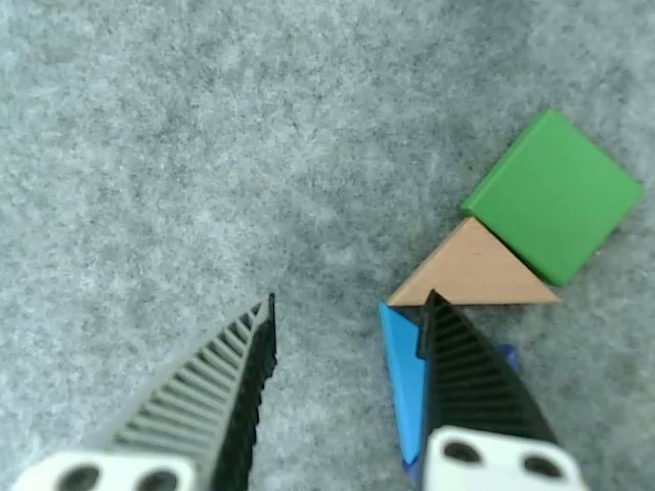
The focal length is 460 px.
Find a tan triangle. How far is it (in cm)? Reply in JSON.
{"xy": [471, 270], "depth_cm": 12.7}
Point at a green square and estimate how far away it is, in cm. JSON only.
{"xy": [553, 195], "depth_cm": 12.5}
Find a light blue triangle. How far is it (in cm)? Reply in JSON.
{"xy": [401, 380], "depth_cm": 13.2}
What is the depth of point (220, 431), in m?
0.080
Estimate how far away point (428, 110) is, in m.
0.133
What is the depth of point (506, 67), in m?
0.132
